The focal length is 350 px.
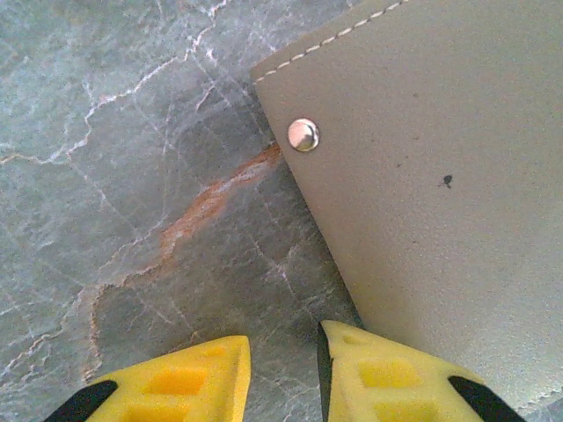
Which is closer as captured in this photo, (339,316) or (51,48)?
(51,48)

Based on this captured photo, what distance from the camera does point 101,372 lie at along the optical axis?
0.089m

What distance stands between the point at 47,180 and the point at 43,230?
0.039ft

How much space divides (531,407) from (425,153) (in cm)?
7.3

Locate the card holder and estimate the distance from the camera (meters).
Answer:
(440,176), 0.069 meters

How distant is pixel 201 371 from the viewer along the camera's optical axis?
0.231 feet

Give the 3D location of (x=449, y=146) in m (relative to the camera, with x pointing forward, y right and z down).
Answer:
(0.068, 0.034, -0.013)

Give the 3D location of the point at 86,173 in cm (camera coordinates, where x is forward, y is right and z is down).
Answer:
(7.7, -4.3, -0.9)

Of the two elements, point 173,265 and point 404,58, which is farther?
point 173,265

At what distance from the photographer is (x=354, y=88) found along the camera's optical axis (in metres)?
0.065

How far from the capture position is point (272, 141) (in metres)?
0.081

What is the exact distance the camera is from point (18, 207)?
7.7 centimetres

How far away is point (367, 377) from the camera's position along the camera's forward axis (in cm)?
7.2

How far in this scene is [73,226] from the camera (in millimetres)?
79

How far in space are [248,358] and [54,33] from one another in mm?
88

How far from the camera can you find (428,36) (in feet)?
0.206

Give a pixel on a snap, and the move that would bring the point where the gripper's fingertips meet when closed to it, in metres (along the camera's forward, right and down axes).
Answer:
(303, 135), offset (-0.026, 0.004, -0.049)

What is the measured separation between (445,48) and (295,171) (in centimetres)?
3.6
